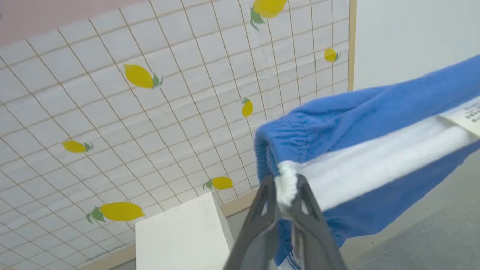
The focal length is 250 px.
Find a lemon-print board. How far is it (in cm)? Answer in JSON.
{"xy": [106, 113], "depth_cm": 48.6}
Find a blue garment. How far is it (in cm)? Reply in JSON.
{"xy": [348, 118], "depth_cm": 12.0}
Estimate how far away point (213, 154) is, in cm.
65.1
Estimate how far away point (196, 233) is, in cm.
63.9
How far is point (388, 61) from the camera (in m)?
0.916
